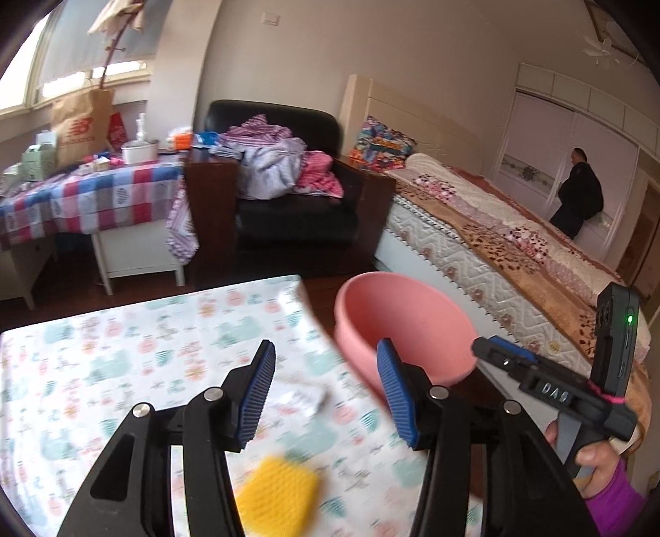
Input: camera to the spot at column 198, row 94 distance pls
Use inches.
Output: 41.6 in
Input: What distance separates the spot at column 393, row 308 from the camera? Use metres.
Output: 0.449 m
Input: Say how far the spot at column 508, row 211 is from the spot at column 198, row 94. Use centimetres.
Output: 177.0 cm
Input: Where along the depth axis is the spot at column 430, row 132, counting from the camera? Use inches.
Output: 68.9 in
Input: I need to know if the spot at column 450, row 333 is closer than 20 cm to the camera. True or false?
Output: False
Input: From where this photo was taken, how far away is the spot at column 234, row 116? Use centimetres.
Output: 110.1 cm
